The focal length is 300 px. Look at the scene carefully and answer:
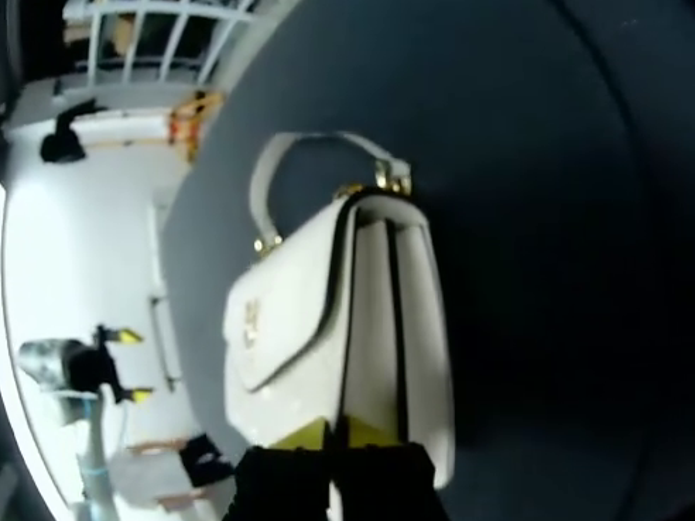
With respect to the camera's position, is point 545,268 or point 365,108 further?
point 365,108

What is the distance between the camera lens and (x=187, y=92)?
283.0 cm

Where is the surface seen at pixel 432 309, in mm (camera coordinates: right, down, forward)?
(40, 22, 135)

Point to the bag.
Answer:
[334, 319]

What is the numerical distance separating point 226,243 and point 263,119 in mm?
181

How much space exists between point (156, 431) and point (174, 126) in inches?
123.33

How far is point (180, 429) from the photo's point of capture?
2.22m

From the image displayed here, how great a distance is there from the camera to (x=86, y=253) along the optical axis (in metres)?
1.92

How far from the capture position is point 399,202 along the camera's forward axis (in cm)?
13.8

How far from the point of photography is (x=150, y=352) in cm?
219.0

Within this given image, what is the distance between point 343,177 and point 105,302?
277.6 cm

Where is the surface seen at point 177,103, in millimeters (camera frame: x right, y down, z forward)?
(-1907, -1906, 2738)

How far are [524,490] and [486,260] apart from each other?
0.13 m

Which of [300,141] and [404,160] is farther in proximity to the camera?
[300,141]

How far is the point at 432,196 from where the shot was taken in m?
0.15

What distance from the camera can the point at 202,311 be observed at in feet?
1.75

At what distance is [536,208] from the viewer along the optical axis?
11.3cm

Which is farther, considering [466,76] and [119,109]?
[119,109]
